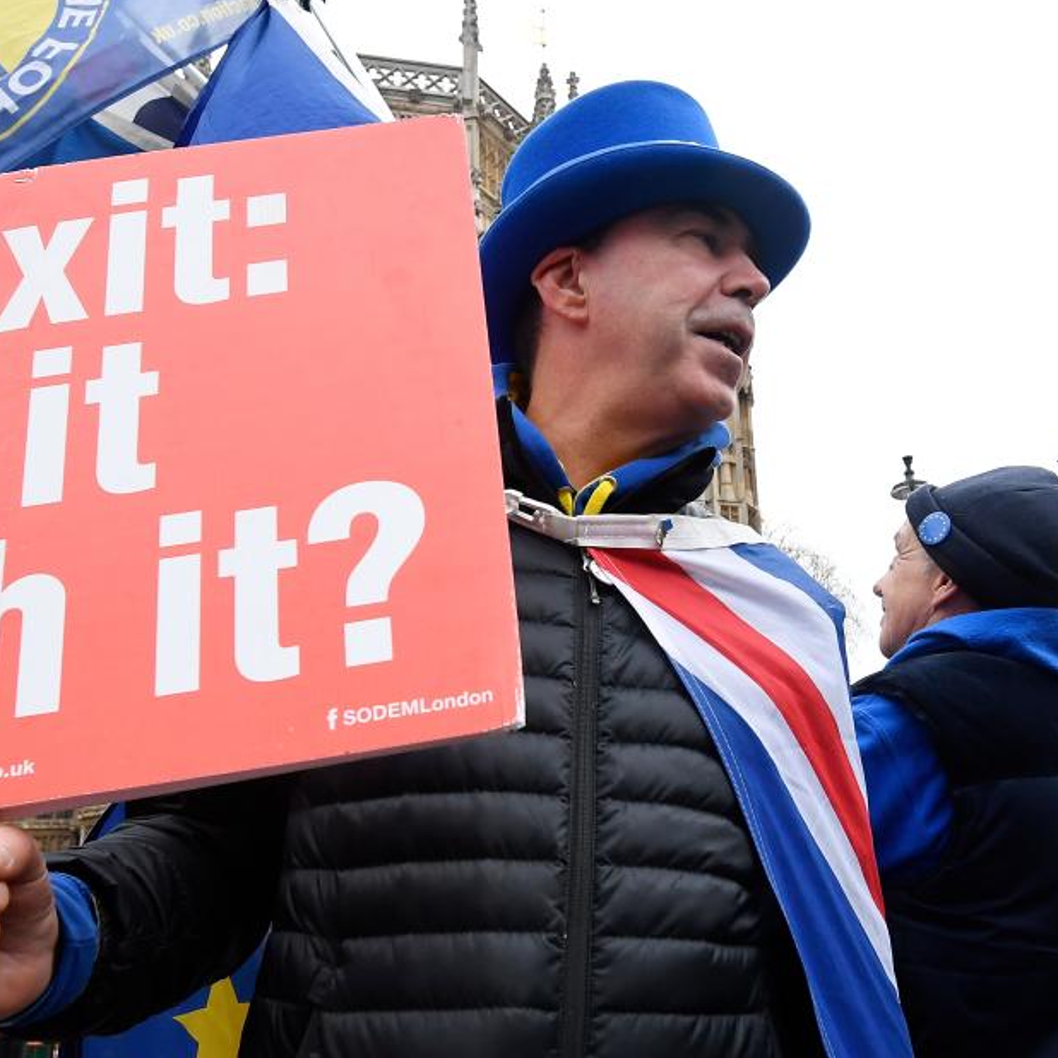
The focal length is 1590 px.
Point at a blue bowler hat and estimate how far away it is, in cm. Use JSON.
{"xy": [622, 182], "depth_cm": 145.6}
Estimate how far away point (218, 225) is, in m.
1.135
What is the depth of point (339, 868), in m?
1.164
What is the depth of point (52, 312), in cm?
109.8
